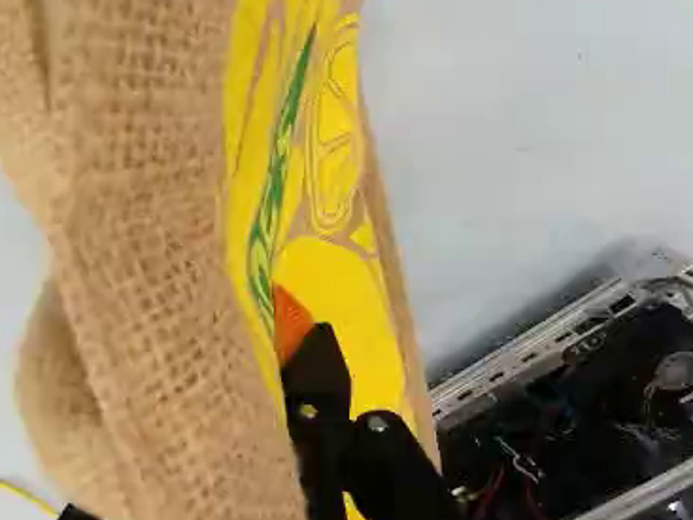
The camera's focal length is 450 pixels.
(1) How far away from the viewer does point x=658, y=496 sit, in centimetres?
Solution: 45.2
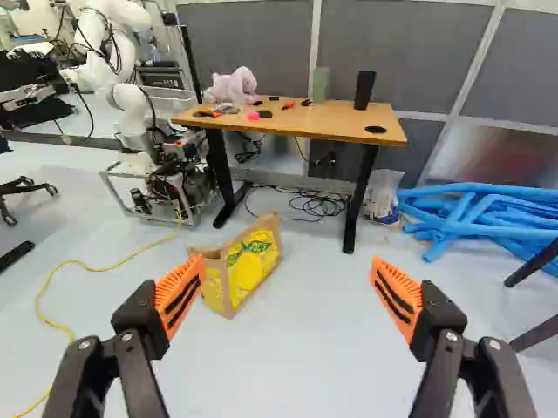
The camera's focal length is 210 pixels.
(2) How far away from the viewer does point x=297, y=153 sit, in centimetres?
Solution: 164.1
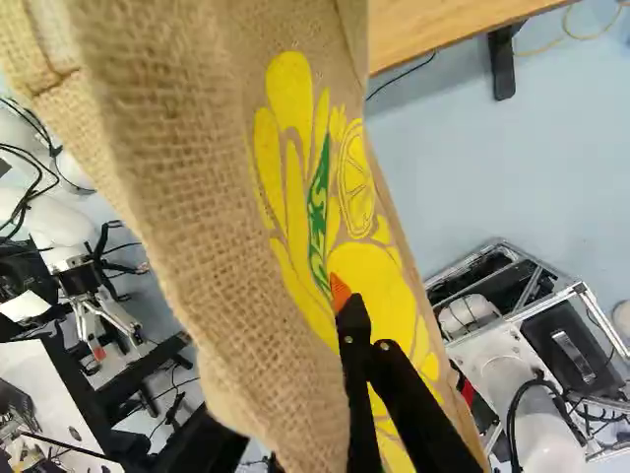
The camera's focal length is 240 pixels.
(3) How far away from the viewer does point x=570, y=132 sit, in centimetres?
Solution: 89.0
